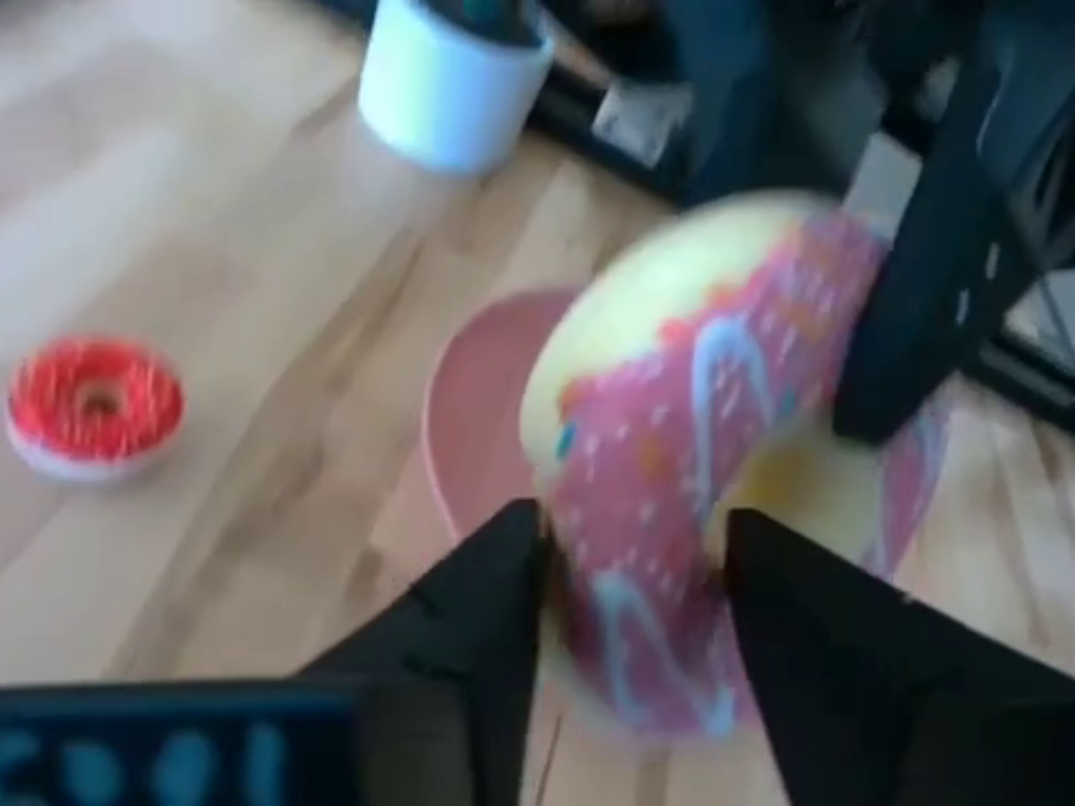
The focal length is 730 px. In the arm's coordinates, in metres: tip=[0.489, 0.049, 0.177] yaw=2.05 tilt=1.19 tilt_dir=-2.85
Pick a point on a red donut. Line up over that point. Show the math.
Red donut: pixel (92, 404)
Going straight down, the gripper lands at: (643, 542)
Gap right in the picture ~ -0.122 m
Gap up in the picture ~ 0.105 m
Picture right, in the arm's axes = (cos(yaw), sin(yaw)) = (cos(2.05), sin(2.05)) = (-0.461, 0.887)
Picture up, in the arm's axes = (-sin(yaw), cos(yaw)) = (-0.887, -0.461)
Move = gap right * picture right + gap up * picture up = -0.122 * (-0.461, 0.887) + 0.105 * (-0.887, -0.461) = (-0.037, -0.157) m
Target = tip + move = (0.489, 0.049) + (-0.037, -0.157) = (0.452, -0.108) m
Distance to move = sqrt((-0.037)**2 + (-0.157)**2) = 0.161 m
Already lined up (within 0.02 m)? 0.161 >= 0.02, so no
